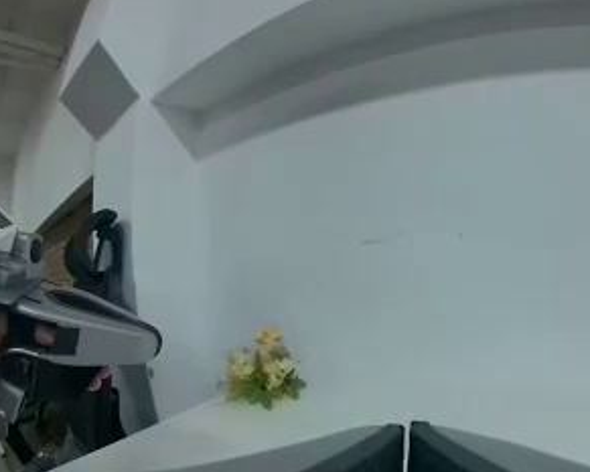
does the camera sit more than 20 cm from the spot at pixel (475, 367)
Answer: Yep
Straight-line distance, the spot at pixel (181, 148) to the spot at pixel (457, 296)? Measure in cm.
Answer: Approximately 86.7 cm
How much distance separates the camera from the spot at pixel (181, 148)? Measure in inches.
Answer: Approximately 37.8 in
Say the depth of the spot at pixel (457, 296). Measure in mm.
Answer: Approximately 469 mm
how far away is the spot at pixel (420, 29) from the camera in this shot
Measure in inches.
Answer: Approximately 21.0 in
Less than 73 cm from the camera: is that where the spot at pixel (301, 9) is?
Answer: Yep
